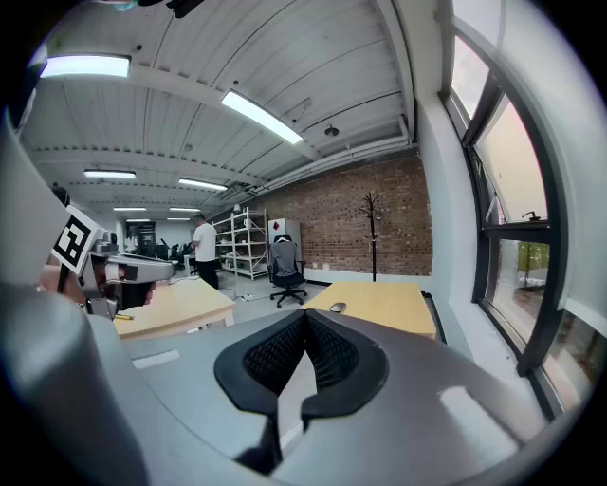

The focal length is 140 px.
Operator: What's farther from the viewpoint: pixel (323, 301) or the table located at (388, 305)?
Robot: Pixel (323, 301).
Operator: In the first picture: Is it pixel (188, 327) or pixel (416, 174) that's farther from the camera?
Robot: Pixel (416, 174).
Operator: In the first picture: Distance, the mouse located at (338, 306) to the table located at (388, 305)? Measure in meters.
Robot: 0.26 m.
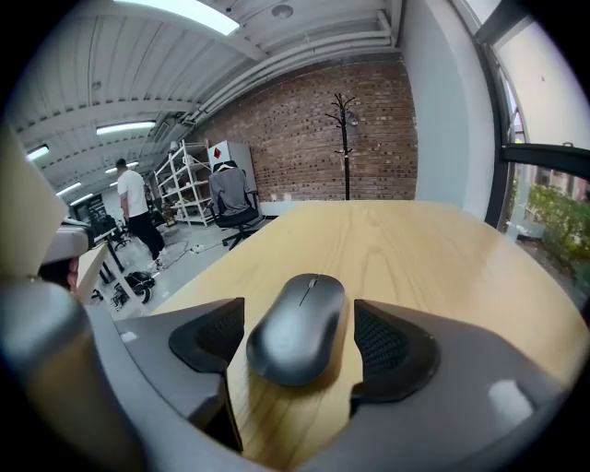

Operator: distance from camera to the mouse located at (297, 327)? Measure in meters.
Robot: 0.07 m.
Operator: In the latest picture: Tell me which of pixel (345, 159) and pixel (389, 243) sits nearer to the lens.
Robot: Pixel (389, 243).
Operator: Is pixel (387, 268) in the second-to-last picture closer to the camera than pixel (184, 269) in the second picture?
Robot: No.
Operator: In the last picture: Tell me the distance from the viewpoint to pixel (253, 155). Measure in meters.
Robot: 2.33 m.
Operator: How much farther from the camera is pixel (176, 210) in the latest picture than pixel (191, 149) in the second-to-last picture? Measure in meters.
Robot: 1.82 m.
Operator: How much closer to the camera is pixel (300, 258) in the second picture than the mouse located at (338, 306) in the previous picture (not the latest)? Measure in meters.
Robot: 0.42 m.
